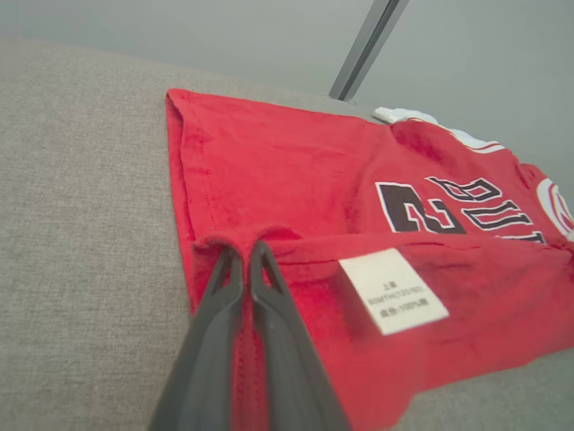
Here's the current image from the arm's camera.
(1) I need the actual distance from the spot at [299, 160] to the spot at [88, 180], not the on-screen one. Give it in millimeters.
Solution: 144 millimeters
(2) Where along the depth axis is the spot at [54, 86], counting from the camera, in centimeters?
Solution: 20.2 centimeters
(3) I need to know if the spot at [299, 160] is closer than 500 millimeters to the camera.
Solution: Yes
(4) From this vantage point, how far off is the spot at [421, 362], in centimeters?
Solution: 15.0 centimeters
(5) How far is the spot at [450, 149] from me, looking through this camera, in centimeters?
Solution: 30.3 centimeters
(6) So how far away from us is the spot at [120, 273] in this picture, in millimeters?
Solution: 128 millimeters
